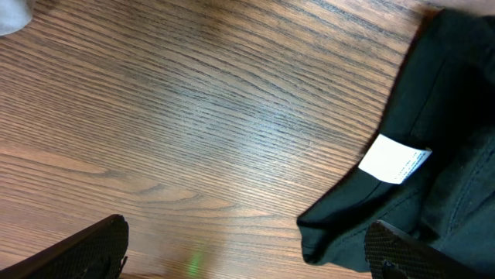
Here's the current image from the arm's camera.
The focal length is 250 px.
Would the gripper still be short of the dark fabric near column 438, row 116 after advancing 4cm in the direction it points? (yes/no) yes
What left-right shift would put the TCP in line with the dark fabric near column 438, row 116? right by 0.105m
